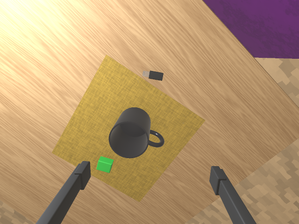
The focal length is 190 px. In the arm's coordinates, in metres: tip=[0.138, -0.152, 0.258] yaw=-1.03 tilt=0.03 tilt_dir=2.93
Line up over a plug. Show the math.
Plug: pixel (153, 75)
Going straight down, the gripper lands at: (155, 93)
Offset right in the image ≈ -0.005 m
Offset up in the image ≈ 0.045 m
Image right, in the arm's axes = (cos(yaw), sin(yaw)) = (cos(-1.03), sin(-1.03)) = (0.515, -0.857)
Image up, in the arm's axes = (-sin(yaw), cos(yaw)) = (0.857, 0.515)
Move = offset right × image right + offset up × image up = -0.005 × (0.515, -0.857) + 0.045 × (0.857, 0.515) = (0.036, 0.027) m
Goal = tip + move = (0.138, -0.152) + (0.036, 0.027) = (0.174, -0.125) m
Length of the move = √(0.036² + 0.027²) = 0.045 m
Already lined up (within 0.02 m)? 0.045 ≥ 0.02, so no
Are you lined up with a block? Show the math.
Block: pixel (104, 164)
Going straight down, the gripper lands at: (155, 93)
Offset right in the image ≈ -0.124 m
Offset up in the image ≈ -0.186 m
Image right, in the arm's axes = (cos(yaw), sin(yaw)) = (cos(-1.03), sin(-1.03)) = (0.515, -0.857)
Image up, in the arm's axes = (-sin(yaw), cos(yaw)) = (0.857, 0.515)
Move = offset right × image right + offset up × image up = -0.124 × (0.515, -0.857) + (-0.186) × (0.857, 0.515) = (-0.223, 0.010) m
Goal = tip + move = (0.138, -0.152) + (-0.223, 0.010) = (-0.085, -0.142) m
Length of the move = √((-0.223)² + 0.010²) = 0.223 m
Lined up (within 0.02 m)? 0.223 ≥ 0.02, so no
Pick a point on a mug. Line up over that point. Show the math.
Mug: pixel (132, 134)
Going straight down, the gripper lands at: (155, 93)
Offset right in the image ≈ -0.055 m
Offset up in the image ≈ -0.107 m
Image right, in the arm's axes = (cos(yaw), sin(yaw)) = (cos(-1.03), sin(-1.03)) = (0.515, -0.857)
Image up, in the arm's axes = (-sin(yaw), cos(yaw)) = (0.857, 0.515)
Move = offset right × image right + offset up × image up = -0.055 × (0.515, -0.857) + (-0.107) × (0.857, 0.515) = (-0.120, -0.008) m
Goal = tip + move = (0.138, -0.152) + (-0.120, -0.008) = (0.018, -0.160) m
Length of the move = √((-0.120)² + (-0.008)²) = 0.120 m
Already lined up (within 0.02 m)? 0.120 ≥ 0.02, so no
